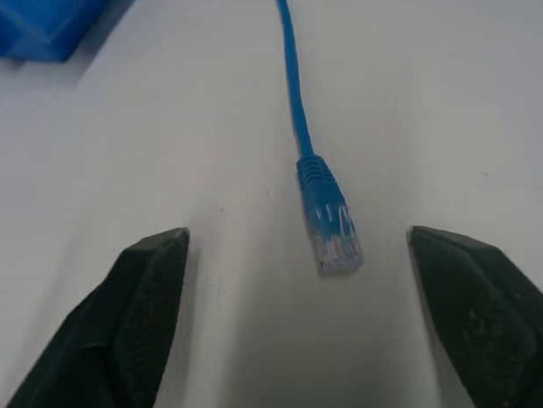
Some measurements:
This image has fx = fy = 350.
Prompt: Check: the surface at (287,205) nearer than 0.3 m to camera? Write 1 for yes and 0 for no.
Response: 1

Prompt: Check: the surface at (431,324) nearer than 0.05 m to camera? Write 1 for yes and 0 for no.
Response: 0

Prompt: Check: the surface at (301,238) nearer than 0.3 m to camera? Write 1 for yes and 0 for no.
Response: 1

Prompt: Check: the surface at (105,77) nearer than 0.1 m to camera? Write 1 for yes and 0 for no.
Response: 0

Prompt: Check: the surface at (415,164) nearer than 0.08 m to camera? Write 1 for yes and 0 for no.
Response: 0

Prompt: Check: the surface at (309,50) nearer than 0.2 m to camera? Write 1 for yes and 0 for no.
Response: 1

